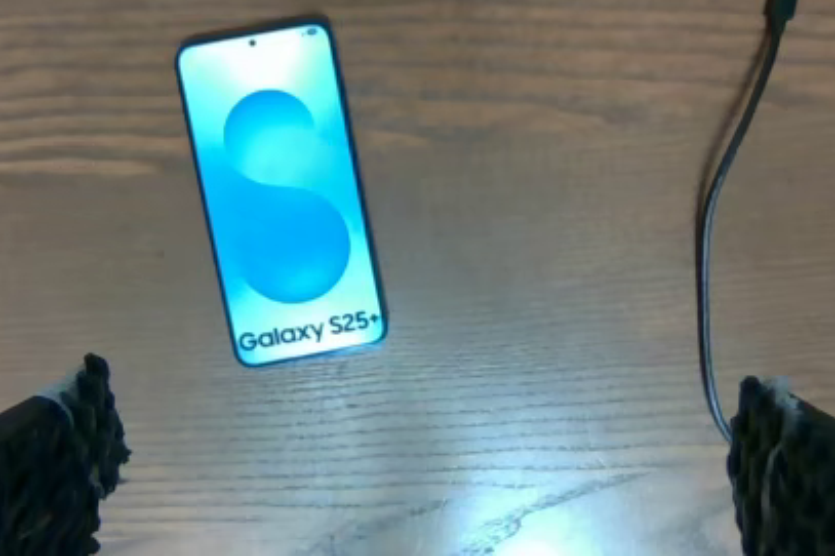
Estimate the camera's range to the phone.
0.313 metres
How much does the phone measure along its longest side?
0.158 metres
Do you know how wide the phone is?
0.074 metres
